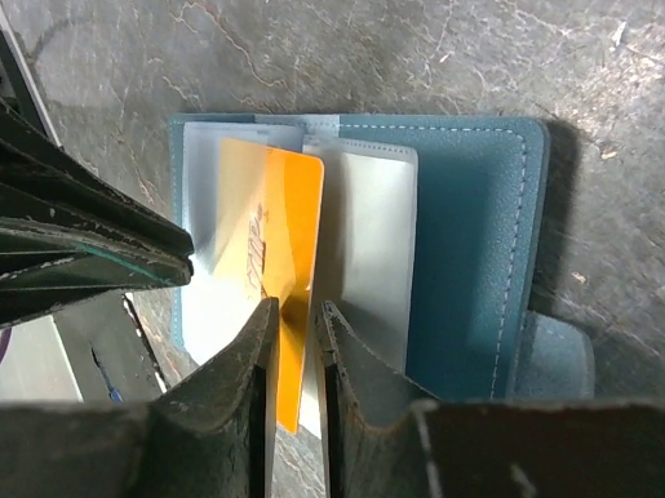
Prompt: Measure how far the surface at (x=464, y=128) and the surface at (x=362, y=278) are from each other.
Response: The straight-line distance between the surface at (x=464, y=128) and the surface at (x=362, y=278) is 0.046 m.

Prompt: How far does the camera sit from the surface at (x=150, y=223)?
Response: The photo places the surface at (x=150, y=223) at a depth of 0.173 m.

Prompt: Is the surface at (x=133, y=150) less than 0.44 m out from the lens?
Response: yes

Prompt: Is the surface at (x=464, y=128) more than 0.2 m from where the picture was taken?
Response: no

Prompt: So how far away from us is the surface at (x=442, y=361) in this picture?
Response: The surface at (x=442, y=361) has a depth from the camera of 0.127 m.

